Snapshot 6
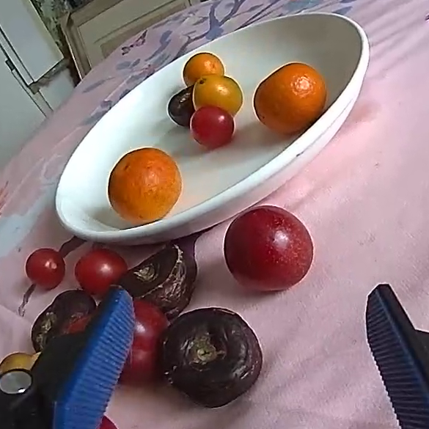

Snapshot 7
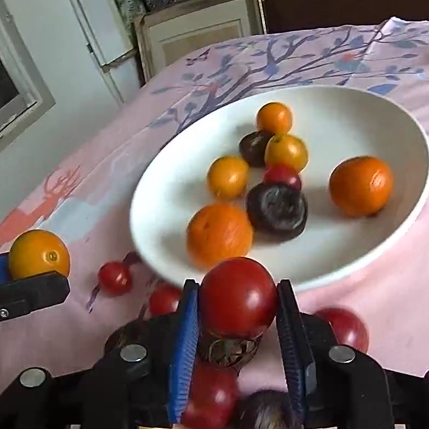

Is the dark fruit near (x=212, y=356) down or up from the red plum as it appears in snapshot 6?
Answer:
Down
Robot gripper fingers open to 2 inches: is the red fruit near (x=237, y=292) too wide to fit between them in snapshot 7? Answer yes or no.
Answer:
No
